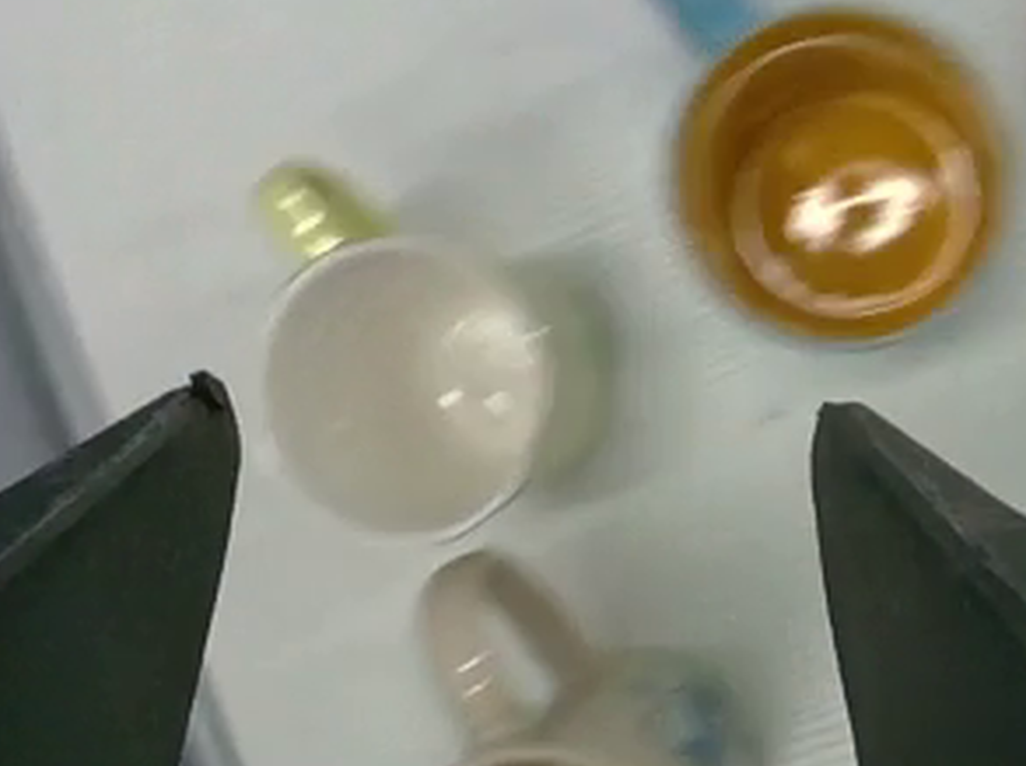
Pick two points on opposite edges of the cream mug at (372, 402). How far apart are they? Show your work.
Physical size ≈ 7.8 cm
Edge pixels: (318, 499), (459, 249)
Size in the image = √((459 - 318)² + (499 - 249)²) = 287 px
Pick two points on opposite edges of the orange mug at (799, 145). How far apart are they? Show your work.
Physical size ≈ 7.6 cm
Edge pixels: (738, 298), (854, 9)
Size in the image = √((854 - 738)² + (298 - 9)²) = 311 px
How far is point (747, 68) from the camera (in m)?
0.344
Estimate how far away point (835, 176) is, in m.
0.435
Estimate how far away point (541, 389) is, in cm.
35.6
